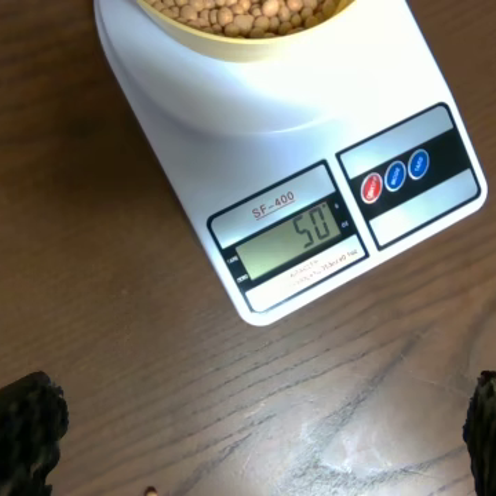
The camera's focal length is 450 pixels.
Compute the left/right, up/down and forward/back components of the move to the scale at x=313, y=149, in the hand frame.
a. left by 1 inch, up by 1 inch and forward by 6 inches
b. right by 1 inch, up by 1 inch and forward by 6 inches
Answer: b
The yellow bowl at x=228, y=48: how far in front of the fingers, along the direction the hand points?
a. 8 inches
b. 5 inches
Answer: b
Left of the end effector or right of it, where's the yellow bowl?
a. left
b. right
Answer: a
